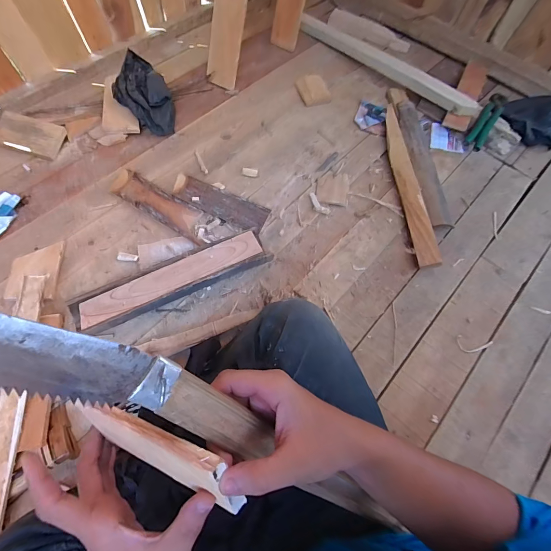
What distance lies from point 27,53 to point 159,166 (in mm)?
498

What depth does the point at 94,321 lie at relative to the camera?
1.964 feet

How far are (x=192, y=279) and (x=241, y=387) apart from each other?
1.454 ft

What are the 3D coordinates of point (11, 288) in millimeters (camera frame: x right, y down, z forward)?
(-555, 26, 643)

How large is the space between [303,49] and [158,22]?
521 millimetres

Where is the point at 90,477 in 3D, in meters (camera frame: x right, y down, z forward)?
(-0.154, 0.167, 0.258)

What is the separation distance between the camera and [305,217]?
81.7cm

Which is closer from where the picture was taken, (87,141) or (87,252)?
(87,252)

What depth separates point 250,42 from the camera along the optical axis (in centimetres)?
115.2

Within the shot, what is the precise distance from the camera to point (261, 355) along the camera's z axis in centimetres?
47.1

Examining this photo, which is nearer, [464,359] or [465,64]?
[464,359]

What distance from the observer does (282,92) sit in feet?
3.340

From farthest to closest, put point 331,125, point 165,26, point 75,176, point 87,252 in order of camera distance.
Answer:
1. point 165,26
2. point 331,125
3. point 75,176
4. point 87,252

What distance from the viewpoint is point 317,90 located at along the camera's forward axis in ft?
3.334

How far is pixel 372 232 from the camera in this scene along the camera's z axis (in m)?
0.815

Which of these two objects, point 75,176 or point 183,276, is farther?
point 75,176

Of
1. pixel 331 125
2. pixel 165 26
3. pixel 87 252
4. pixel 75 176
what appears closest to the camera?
pixel 87 252

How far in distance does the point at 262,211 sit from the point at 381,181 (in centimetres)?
35.6

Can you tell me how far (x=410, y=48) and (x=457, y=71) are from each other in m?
0.231

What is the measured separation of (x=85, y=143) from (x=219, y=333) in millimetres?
667

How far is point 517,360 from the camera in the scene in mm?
683

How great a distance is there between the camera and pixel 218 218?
2.557 ft

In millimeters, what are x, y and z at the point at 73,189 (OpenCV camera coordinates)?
(-516, -220, 785)
